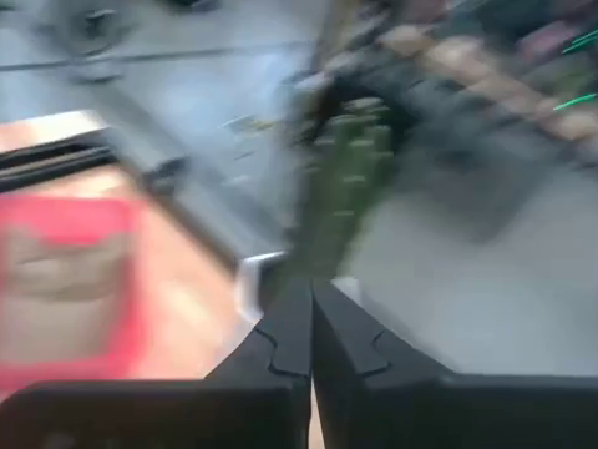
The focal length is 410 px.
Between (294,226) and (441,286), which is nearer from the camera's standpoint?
(294,226)

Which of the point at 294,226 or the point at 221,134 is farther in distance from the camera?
the point at 221,134

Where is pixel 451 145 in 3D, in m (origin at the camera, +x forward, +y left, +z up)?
(2.929, -1.069, 0.557)

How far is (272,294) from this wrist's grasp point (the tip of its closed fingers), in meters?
0.331

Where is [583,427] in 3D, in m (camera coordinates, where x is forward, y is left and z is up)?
(0.038, -0.025, -0.018)

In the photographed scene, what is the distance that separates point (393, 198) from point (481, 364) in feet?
4.084

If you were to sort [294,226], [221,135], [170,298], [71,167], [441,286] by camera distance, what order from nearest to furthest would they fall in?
[294,226] → [170,298] → [71,167] → [441,286] → [221,135]

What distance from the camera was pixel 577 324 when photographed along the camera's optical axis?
251.4 cm

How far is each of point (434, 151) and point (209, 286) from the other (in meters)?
2.793

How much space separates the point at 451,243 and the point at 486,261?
246mm

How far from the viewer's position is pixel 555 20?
3157 millimetres

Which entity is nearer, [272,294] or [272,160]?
[272,294]

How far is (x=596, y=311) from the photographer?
270.1 cm

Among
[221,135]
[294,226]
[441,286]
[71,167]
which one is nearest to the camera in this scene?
[294,226]

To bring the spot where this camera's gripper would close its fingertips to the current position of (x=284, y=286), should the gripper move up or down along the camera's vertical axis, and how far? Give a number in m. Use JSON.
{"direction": "down", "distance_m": 0.044}

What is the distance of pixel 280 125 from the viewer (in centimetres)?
314.4

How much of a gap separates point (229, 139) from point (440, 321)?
174.5cm

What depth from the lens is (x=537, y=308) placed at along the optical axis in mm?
2498

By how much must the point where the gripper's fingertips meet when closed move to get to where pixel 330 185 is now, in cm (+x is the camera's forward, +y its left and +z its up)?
(22.3, -2.2, 5.1)

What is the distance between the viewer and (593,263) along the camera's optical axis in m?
3.174

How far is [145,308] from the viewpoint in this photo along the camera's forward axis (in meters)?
0.541

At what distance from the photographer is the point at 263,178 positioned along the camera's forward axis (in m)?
2.528

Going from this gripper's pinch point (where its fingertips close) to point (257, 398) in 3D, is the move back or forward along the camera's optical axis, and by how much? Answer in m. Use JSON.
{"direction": "back", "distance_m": 0.075}

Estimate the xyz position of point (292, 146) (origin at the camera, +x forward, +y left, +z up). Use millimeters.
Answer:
(2934, 56, 561)

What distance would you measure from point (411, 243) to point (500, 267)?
640mm

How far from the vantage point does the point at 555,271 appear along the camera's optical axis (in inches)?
114.55

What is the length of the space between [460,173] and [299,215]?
3171mm
